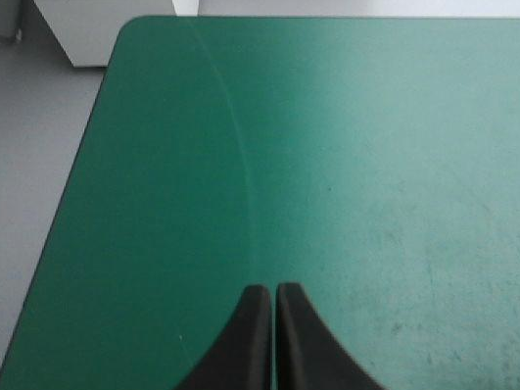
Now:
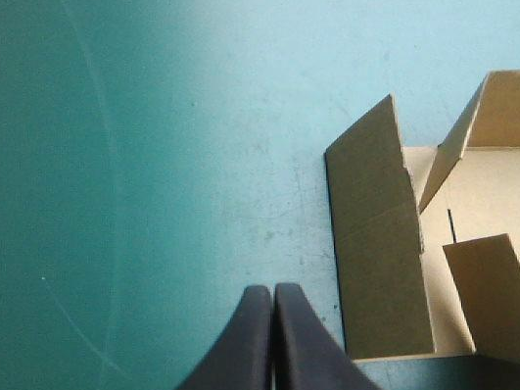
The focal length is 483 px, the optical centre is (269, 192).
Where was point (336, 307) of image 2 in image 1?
out of view
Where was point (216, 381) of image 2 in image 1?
on the gripper
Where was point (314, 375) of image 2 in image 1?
on the gripper
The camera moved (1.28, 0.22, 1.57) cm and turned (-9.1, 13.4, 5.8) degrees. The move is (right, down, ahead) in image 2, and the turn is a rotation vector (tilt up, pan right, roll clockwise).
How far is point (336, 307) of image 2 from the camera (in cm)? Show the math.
Same point in image 1: out of view, so can't triangulate
Estimated depth ≈ 35.2 cm
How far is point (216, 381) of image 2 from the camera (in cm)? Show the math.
Same point in image 1: it moves with the camera, so can't triangulate
Estimated depth ≈ 7.6 cm
